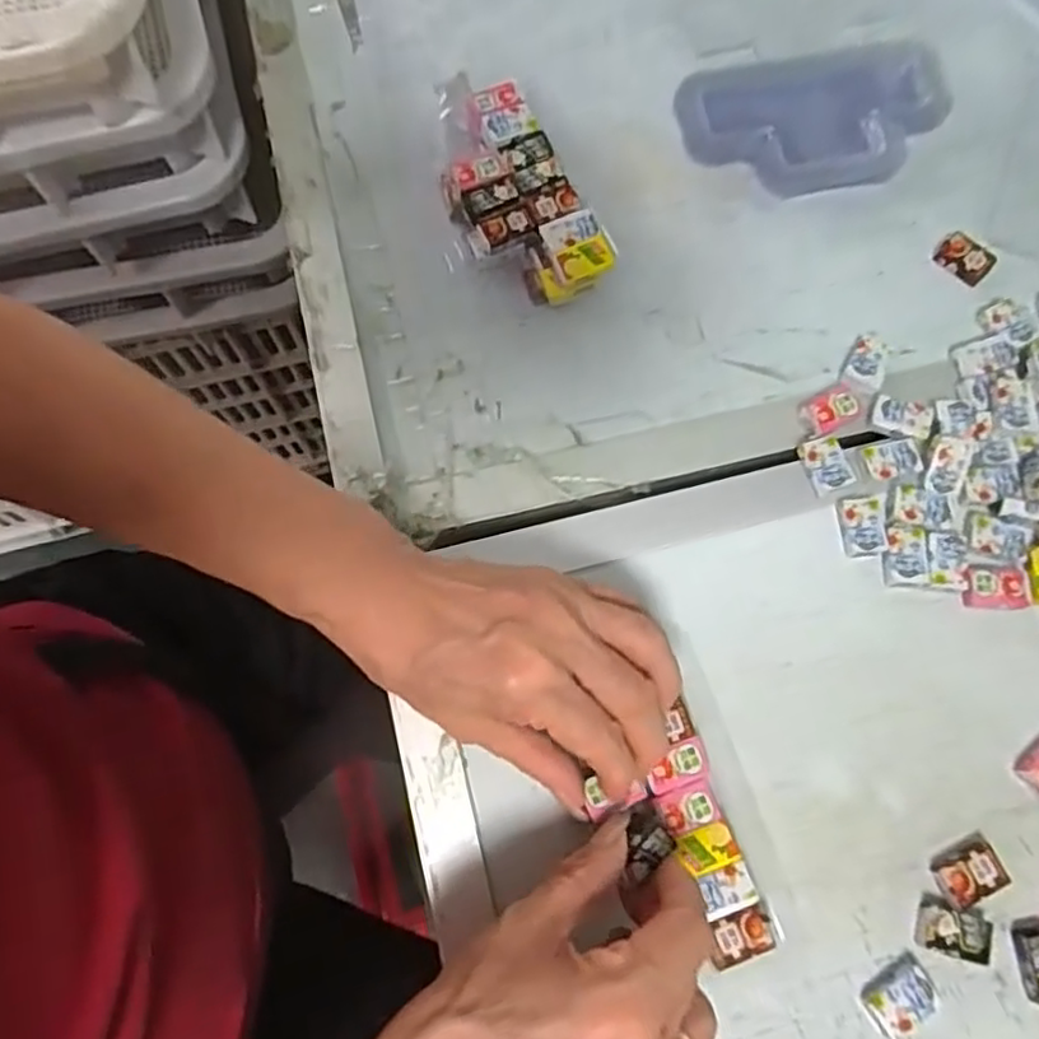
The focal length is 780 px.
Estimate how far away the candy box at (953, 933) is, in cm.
30.7
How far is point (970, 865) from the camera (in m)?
0.310
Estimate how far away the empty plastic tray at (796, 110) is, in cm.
41.2
